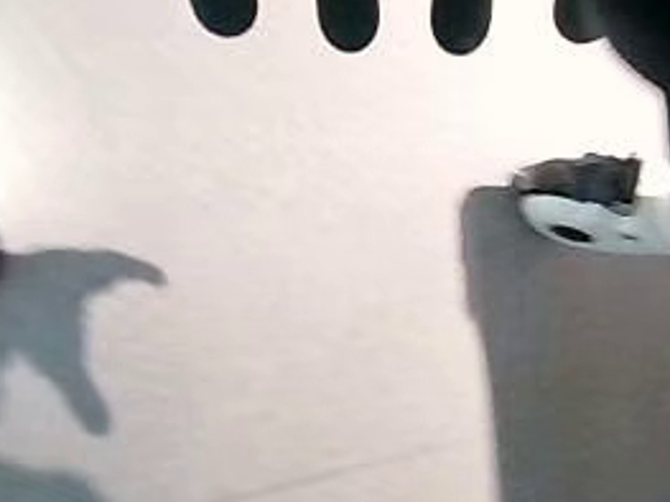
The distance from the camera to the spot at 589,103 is 74.4 cm.
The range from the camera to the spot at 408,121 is 67.9 cm.
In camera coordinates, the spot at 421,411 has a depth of 67.1 cm.
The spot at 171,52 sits 61.9 cm from the camera.
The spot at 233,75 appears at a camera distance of 63.3 cm.
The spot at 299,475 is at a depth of 63.4 cm.
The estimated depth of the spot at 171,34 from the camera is 61.9 cm.
